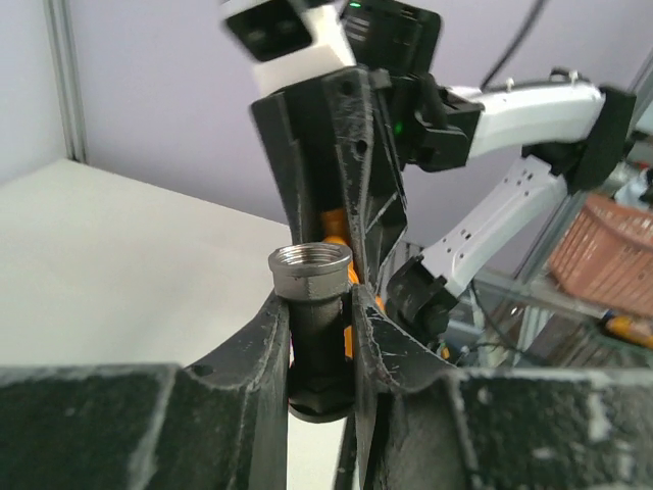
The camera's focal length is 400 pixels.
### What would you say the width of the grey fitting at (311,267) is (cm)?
Roughly 2.2 cm.

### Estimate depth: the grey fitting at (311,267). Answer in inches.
Roughly 4.4 in.

